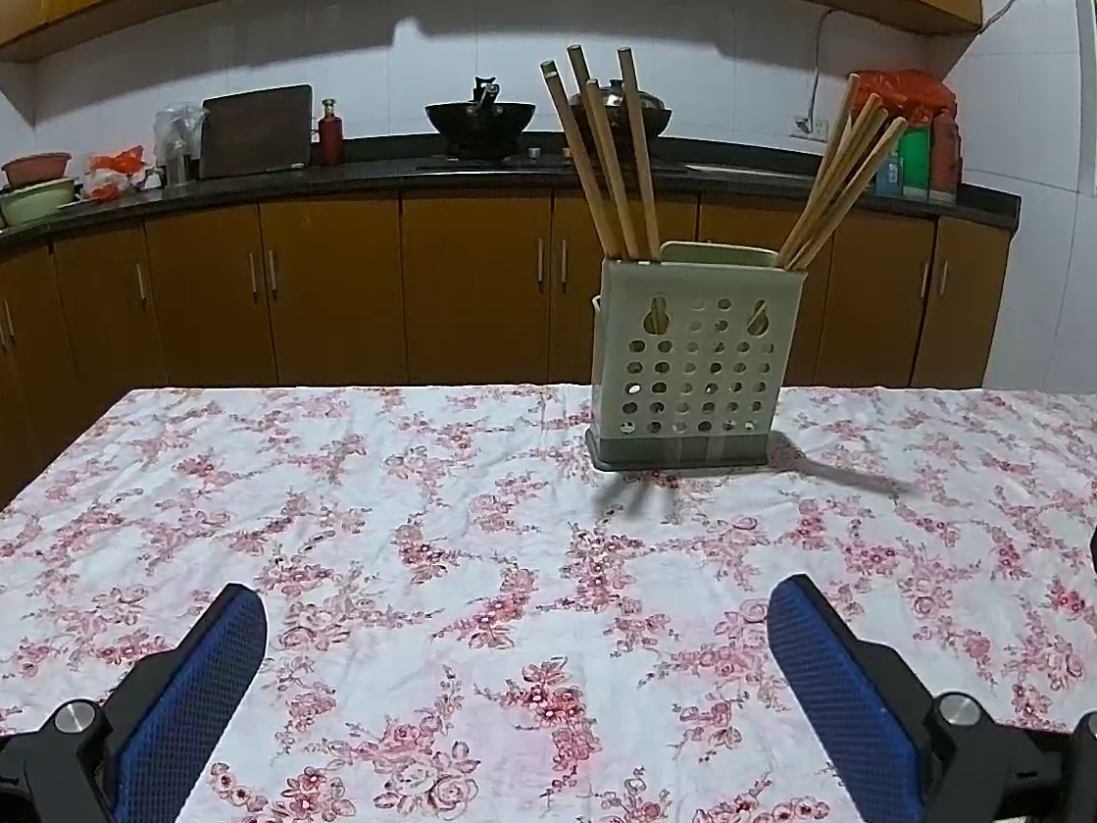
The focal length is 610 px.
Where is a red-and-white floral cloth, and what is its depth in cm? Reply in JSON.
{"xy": [522, 772], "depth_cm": 20.1}
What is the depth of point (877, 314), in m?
1.577
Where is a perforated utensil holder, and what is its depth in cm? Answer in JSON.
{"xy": [696, 325], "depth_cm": 36.6}
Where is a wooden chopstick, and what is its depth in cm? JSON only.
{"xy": [571, 126], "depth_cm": 28.7}
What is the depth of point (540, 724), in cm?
22.3
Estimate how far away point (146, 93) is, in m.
1.725
